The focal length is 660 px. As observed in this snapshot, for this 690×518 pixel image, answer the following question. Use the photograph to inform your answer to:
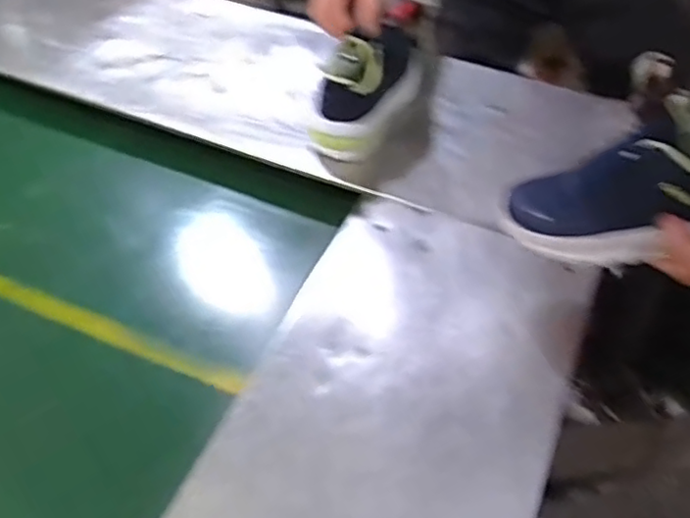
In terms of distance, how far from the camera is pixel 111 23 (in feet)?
3.152

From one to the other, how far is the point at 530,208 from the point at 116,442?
546 mm

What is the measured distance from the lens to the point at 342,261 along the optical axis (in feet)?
2.266

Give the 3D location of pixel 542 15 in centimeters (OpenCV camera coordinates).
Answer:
(35.2, -43.4, 113.7)

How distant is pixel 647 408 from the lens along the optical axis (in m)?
0.989

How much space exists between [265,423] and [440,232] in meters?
0.272

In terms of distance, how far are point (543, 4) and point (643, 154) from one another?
74.9 centimetres

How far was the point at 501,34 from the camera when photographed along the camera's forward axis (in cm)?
121.0

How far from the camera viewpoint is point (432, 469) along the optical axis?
54.7 cm

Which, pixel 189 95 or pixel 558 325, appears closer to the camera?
pixel 558 325

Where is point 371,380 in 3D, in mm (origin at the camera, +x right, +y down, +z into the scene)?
(26, 110, 603)

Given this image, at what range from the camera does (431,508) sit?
0.529 meters

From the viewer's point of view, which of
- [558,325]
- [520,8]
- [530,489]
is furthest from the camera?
[520,8]

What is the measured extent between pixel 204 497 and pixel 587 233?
1.236 feet

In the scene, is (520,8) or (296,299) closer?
(296,299)

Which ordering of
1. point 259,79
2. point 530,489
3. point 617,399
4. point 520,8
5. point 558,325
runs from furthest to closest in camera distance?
1. point 520,8
2. point 617,399
3. point 259,79
4. point 558,325
5. point 530,489

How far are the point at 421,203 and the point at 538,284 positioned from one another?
166mm

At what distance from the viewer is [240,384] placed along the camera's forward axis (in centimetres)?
62.3

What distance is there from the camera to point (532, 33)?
1181 mm

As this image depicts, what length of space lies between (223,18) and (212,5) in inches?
1.70

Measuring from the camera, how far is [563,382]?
0.593 metres

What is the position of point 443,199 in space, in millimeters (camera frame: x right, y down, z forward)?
(113, -68, 743)

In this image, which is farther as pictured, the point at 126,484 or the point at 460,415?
the point at 126,484
